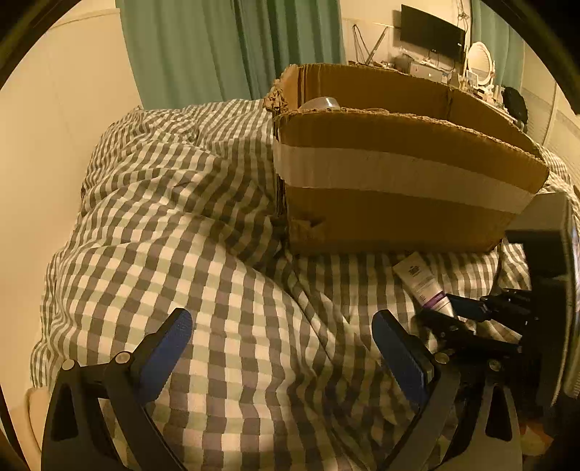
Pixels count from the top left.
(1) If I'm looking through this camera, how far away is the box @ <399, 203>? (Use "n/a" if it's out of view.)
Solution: ~13.8 centimeters
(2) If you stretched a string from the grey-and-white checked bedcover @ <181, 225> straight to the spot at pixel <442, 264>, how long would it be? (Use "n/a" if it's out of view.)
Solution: ~25.9 centimeters
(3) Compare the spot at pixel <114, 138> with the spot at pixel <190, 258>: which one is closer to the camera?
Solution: The spot at pixel <190, 258>
